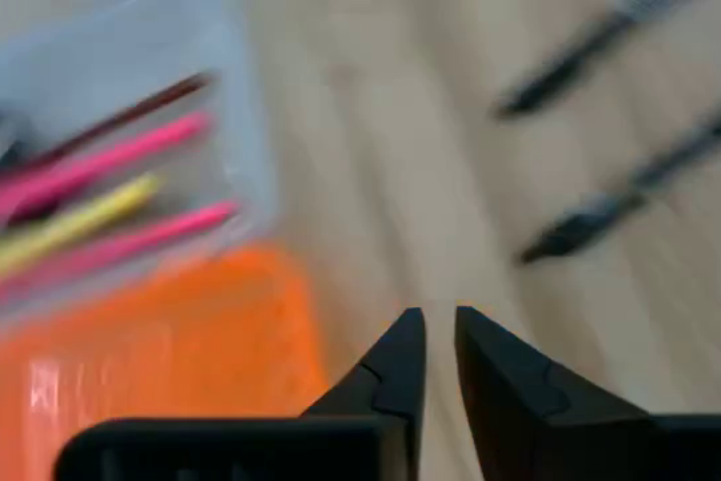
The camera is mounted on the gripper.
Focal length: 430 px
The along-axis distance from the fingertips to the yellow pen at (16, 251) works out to 11.6 centimetres.
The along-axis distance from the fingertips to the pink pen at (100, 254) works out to 10.9 centimetres.
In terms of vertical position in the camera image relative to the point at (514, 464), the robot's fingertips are further up.
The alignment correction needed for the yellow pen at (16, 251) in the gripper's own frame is 21.3 centimetres to the left and 2.6 centimetres down.
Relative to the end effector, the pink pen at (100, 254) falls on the left.
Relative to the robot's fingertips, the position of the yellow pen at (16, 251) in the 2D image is higher.
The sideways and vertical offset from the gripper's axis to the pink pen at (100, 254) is 16.3 centimetres to the left and 2.5 centimetres down.
